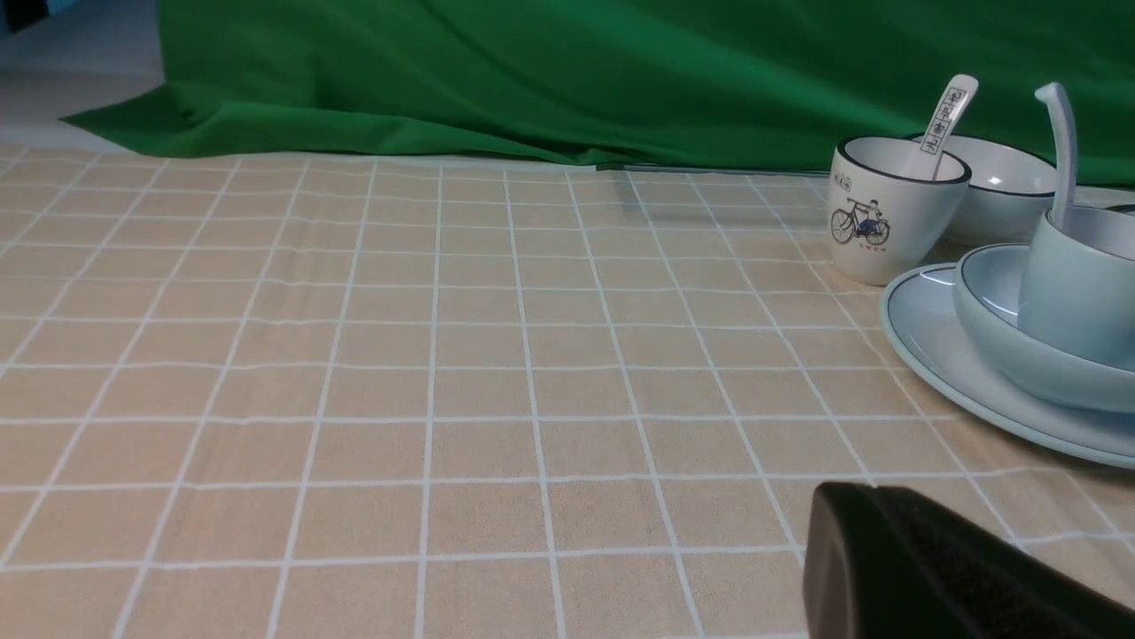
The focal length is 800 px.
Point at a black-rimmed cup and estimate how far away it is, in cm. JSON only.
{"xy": [892, 209], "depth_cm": 45.3}
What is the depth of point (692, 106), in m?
0.622
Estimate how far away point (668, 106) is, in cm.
62.1
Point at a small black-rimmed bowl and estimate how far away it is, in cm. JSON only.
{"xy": [1006, 198], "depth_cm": 49.8}
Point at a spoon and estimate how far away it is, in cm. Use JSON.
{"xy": [1050, 94], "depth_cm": 36.9}
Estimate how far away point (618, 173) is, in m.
0.613
